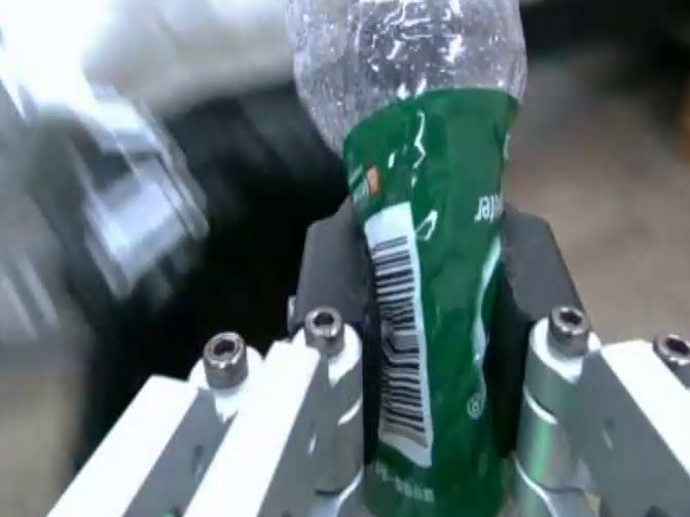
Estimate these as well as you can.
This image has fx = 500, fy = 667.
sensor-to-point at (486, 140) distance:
98 millimetres
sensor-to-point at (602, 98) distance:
1138 millimetres
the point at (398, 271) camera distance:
98 millimetres
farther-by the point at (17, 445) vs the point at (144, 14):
149 millimetres
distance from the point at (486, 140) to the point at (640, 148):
1103 millimetres
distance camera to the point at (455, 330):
97 millimetres
